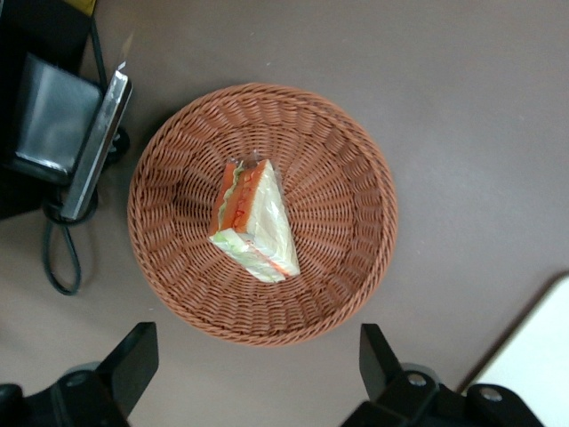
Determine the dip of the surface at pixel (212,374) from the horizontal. approximately 0°
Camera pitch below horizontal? approximately 77°
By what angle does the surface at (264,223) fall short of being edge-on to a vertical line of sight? approximately 16°
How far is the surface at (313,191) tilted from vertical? approximately 82°
